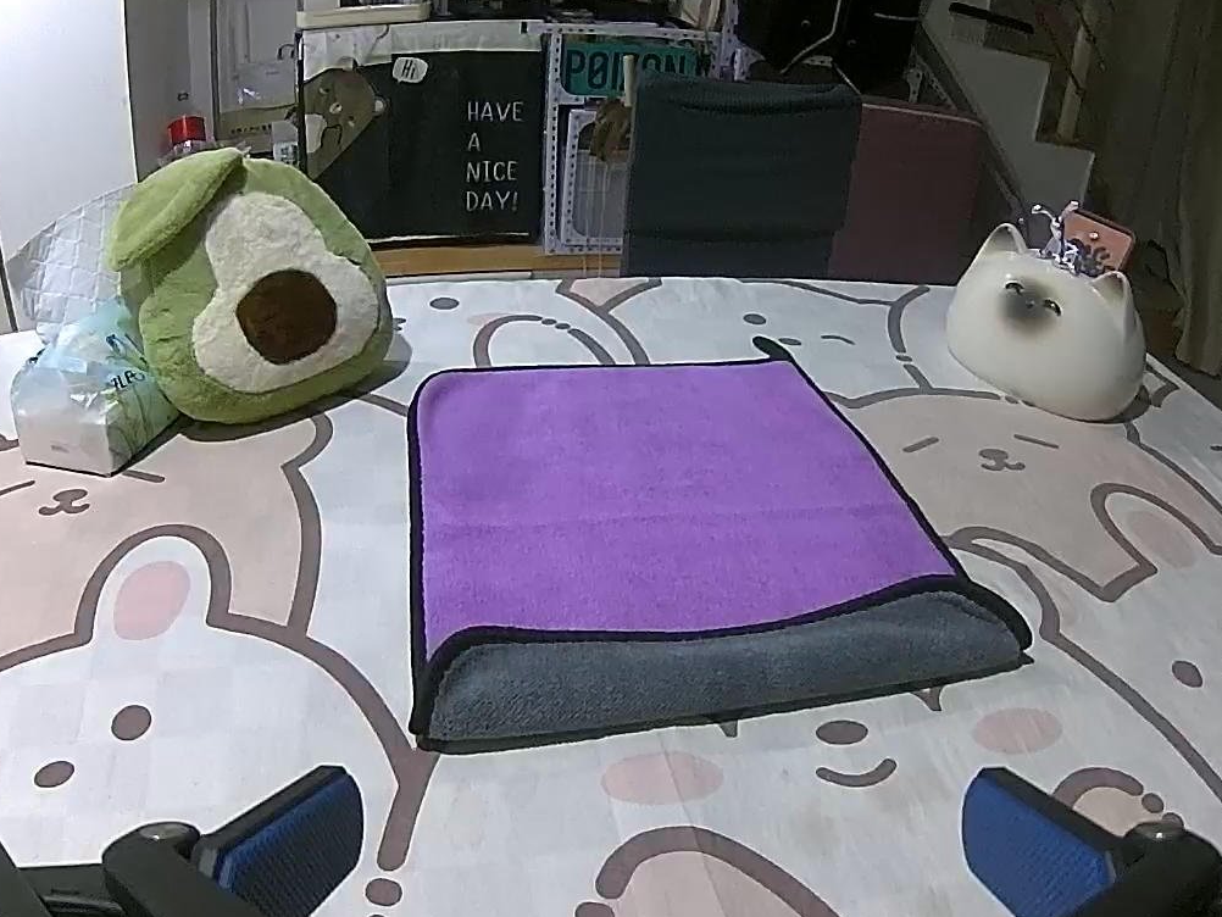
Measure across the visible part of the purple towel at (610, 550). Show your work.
Physical size ≈ 29.8 cm
Opposite edges: (408, 565), (933, 528)
Size in pixels = √((933 - 408)² + (565 - 528)²) = 526 px
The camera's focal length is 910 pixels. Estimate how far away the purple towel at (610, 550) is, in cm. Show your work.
Distance = focal length · physical size / size in pixels = 910 · 29.8 / 526 = 51.6 cm
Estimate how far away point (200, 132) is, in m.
1.972
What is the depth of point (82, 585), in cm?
42.5
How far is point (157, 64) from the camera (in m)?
1.805
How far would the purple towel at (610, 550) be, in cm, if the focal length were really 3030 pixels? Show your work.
Distance = focal length · physical size / size in pixels = 3030 · 29.8 / 526 = 171.7 cm
